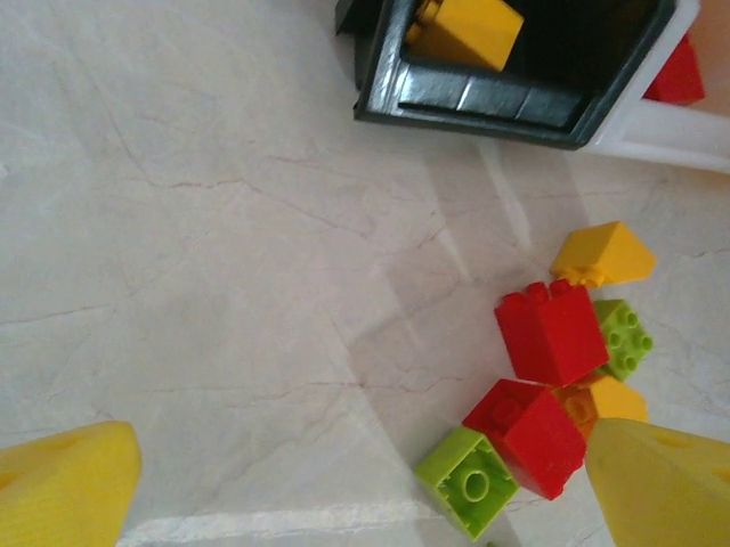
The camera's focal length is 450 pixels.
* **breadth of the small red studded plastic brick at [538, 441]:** 34 millimetres
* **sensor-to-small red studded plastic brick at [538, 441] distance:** 192 millimetres
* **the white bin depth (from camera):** 223 millimetres
